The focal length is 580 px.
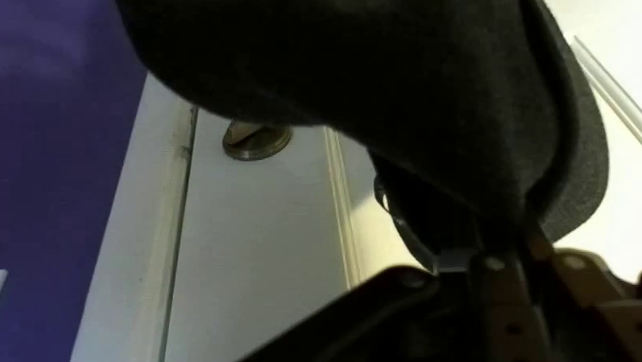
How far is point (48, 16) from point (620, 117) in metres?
0.717

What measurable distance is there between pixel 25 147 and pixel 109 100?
9.8cm

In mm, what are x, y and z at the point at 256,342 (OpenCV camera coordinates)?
(-42, 107, 396)

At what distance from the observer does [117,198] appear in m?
0.501

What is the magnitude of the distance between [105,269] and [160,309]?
5.3 cm

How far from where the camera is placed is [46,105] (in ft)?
2.077

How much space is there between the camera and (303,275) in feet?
1.421

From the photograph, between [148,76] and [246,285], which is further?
[148,76]

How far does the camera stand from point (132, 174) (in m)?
0.524

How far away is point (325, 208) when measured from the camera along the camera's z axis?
19.05 inches

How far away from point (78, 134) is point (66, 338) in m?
0.243

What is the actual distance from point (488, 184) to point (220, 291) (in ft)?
1.080

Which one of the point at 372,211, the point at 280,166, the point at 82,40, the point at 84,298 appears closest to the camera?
the point at 84,298

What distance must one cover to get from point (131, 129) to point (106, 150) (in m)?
0.034

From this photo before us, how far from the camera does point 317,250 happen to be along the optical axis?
451mm

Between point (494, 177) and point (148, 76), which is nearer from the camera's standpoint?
point (494, 177)

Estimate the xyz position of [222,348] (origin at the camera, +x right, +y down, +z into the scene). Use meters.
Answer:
(-0.063, 0.110, 0.395)

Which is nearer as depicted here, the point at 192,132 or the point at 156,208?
the point at 156,208

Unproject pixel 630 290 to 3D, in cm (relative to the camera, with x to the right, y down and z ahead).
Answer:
(6.5, 2.3, 11.5)

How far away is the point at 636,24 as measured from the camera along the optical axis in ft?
1.881

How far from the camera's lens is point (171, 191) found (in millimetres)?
507

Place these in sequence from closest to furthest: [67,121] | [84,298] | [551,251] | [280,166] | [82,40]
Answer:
[551,251]
[84,298]
[280,166]
[67,121]
[82,40]

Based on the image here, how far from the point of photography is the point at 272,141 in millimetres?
550
